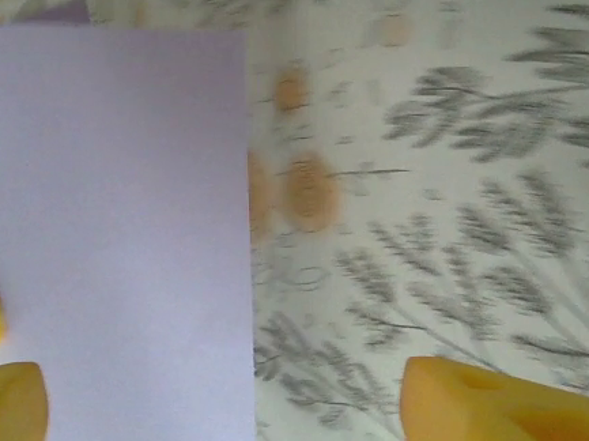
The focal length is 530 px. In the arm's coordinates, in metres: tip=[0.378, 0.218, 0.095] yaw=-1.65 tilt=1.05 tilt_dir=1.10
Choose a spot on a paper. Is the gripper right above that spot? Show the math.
Paper: at (75, 154)
Where the gripper would land: (492, 299)
Offset right in the picture ≈ -0.071 m
Offset up in the picture ≈ 0.037 m
Picture right, in the arm's axes = (cos(yaw), sin(yaw)) = (cos(-1.65), sin(-1.65)) = (-0.079, -0.997)
Picture up, in the arm's axes = (-sin(yaw), cos(yaw)) = (0.997, -0.079)
Move = offset right × picture right + offset up × picture up = -0.071 × (-0.079, -0.997) + 0.037 × (0.997, -0.079) = (0.042, 0.068) m
Goal = tip + move = (0.378, 0.218) + (0.042, 0.068) = (0.420, 0.286) m
Distance to move = √(0.042² + 0.068²) = 0.080 m
Lined up (within 0.02 m)? 0.080 ≥ 0.02, so no
